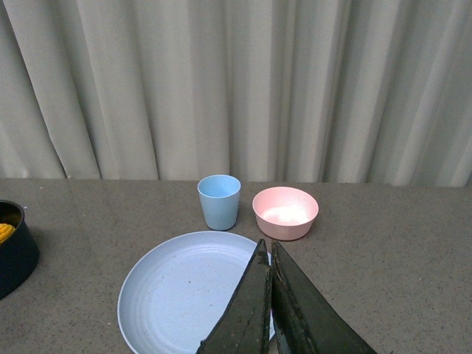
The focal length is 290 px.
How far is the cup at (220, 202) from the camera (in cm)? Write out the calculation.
True size ≈ 6.5 cm
Endpoints: (200, 202), (238, 202)
Size in the image = 238 - 200 = 38 px
Distance = focal length · true size / size in the image = 290 · 6.5 / 38 = 49.6 cm
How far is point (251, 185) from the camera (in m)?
0.69
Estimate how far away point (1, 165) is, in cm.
70.8
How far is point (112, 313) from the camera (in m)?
0.40
